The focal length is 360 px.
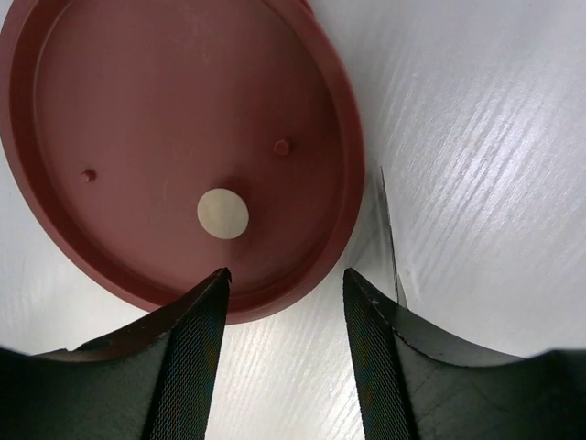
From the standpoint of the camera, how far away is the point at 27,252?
18.0 cm

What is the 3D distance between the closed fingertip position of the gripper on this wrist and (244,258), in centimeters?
1.8

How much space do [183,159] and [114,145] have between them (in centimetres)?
2.9

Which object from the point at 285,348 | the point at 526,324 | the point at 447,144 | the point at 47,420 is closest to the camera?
the point at 47,420

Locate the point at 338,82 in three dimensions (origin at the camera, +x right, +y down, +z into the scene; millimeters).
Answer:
(14, -42, 108)

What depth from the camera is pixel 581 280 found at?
133 mm

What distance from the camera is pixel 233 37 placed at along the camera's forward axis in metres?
0.114

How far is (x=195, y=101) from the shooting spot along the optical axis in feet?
0.414

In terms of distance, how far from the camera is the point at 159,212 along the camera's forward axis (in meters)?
0.149

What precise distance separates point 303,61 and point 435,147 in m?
0.052

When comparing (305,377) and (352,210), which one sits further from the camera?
(305,377)

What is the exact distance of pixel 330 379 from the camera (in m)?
0.179

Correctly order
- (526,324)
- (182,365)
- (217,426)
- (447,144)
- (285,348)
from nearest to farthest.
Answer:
(182,365)
(447,144)
(526,324)
(285,348)
(217,426)

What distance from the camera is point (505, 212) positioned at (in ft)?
0.416

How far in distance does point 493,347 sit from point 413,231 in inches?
2.63

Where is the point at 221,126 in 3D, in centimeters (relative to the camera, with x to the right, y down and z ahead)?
(-2.6, -3.5, 12.8)

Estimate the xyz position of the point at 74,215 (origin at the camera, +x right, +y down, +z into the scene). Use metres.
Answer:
(-0.098, -0.003, 0.159)

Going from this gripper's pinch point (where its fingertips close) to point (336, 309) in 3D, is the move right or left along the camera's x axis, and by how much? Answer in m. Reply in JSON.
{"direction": "right", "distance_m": 0.023}

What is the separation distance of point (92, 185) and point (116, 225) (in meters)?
0.020

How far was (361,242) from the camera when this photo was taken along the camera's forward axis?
0.143 meters

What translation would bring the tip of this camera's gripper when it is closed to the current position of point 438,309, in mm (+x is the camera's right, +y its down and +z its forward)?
(64, 16, 0)

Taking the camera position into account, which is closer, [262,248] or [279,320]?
[262,248]

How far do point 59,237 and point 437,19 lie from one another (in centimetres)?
16.9

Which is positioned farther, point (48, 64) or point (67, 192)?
point (67, 192)

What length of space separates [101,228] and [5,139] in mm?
49

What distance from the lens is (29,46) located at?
0.125m

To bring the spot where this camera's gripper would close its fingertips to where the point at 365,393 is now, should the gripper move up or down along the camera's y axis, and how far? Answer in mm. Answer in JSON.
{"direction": "down", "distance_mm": 29}
